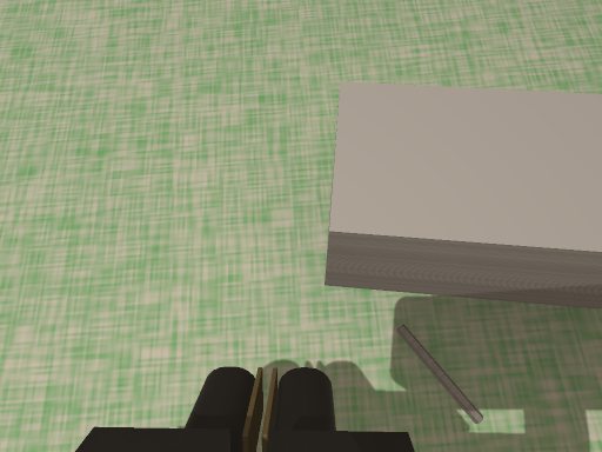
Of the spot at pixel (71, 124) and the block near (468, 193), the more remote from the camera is the spot at pixel (71, 124).
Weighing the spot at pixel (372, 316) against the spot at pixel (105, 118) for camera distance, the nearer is the spot at pixel (372, 316).
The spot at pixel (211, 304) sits 129 mm from the camera.
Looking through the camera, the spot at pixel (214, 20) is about 172 mm away.
